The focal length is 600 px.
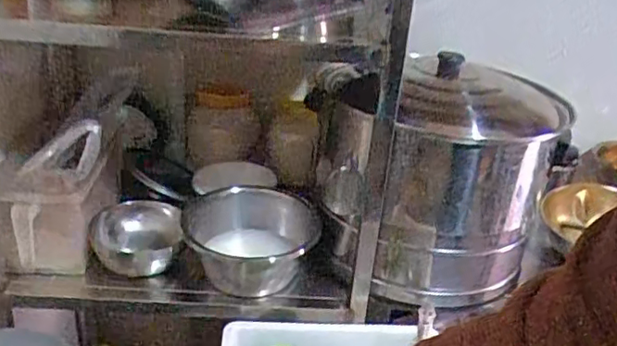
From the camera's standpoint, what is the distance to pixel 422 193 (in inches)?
34.02

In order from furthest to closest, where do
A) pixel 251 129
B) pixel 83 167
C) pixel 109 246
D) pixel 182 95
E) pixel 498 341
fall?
pixel 251 129 → pixel 182 95 → pixel 109 246 → pixel 83 167 → pixel 498 341

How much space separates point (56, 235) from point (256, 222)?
32.3 cm

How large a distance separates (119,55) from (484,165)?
1.801ft

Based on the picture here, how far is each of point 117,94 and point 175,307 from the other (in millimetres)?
374

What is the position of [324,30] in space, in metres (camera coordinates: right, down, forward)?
(0.027, -0.238, 0.998)

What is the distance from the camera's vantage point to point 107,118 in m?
1.109

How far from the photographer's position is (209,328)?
3.065ft

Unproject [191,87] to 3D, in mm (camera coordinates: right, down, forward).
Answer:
(-191, -140, 977)

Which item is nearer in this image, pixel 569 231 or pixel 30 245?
pixel 30 245

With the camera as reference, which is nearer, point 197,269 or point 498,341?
point 498,341

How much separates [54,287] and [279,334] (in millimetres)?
344

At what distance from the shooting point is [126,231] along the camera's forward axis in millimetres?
967

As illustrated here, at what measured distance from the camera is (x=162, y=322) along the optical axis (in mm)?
923

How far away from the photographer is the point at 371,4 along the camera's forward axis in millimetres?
1131

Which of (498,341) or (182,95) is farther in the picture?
(182,95)

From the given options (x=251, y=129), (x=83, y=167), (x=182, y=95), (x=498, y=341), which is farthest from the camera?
(x=251, y=129)

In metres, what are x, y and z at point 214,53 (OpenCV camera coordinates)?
(-0.131, -0.167, 0.837)

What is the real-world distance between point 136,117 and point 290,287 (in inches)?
16.68

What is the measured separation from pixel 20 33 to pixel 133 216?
32.6cm

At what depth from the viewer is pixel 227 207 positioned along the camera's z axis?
1023 millimetres

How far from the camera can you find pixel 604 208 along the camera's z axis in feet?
3.884

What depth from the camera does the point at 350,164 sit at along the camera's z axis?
110.7 centimetres
